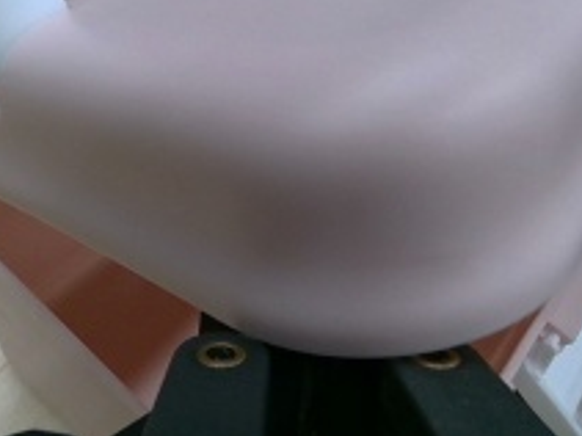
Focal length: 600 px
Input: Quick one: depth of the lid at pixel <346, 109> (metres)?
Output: 0.069
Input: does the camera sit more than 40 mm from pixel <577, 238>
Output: yep
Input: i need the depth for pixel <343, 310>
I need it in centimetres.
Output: 7.4
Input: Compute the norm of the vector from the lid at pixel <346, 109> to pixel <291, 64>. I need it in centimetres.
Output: 1.3
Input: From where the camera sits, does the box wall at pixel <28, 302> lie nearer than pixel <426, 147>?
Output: nope
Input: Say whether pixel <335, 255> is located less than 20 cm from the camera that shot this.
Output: yep
